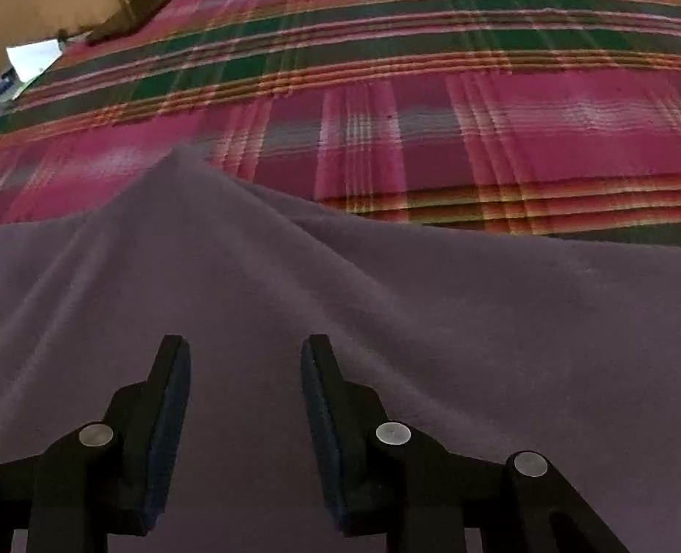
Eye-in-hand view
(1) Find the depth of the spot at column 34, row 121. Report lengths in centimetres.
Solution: 32.6 centimetres or so.
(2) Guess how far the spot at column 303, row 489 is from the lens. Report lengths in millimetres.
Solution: About 120 millimetres.
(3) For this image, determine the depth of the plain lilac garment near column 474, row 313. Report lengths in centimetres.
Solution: 14.7 centimetres or so.
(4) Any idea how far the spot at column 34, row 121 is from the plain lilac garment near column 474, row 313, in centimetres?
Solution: Estimated: 39.5 centimetres.
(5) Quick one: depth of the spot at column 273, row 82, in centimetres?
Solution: Approximately 28.3 centimetres.
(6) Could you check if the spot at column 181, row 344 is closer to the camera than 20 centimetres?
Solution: Yes
